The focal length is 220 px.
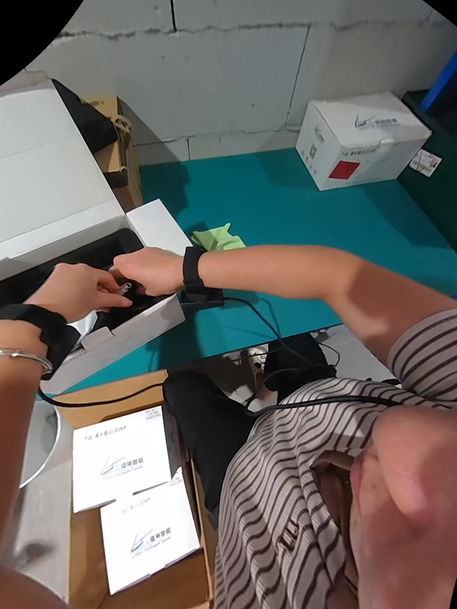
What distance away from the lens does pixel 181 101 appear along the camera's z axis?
0.56 metres

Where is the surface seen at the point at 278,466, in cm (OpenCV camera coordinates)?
(5.3, 17.1, 23.7)

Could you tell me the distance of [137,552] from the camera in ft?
2.24

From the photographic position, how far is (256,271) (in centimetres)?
30.5

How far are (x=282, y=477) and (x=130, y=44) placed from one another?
77.9 cm

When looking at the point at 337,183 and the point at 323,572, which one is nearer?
the point at 323,572

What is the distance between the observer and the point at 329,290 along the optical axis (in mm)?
278

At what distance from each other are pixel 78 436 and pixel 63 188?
686mm

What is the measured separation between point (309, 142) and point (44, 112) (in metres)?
0.66

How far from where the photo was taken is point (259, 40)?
0.52m

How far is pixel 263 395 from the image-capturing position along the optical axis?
1.05m

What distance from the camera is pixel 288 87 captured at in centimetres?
59.7

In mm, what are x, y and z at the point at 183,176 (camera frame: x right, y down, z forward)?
(-134, -381, 666)

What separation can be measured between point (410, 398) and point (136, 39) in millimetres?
759

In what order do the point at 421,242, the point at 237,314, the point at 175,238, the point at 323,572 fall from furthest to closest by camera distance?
the point at 421,242
the point at 237,314
the point at 175,238
the point at 323,572

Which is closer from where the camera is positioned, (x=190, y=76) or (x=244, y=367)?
(x=190, y=76)

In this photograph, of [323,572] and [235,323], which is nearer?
[323,572]

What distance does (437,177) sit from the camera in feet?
1.98

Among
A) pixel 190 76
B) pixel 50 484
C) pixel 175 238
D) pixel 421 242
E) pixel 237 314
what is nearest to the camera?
pixel 175 238

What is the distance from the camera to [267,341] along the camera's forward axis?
18.70 inches

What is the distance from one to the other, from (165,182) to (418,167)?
0.71 meters

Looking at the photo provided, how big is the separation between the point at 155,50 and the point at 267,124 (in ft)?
1.14

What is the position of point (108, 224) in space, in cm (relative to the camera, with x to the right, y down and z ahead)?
(-23.0, -15.4, 43.1)
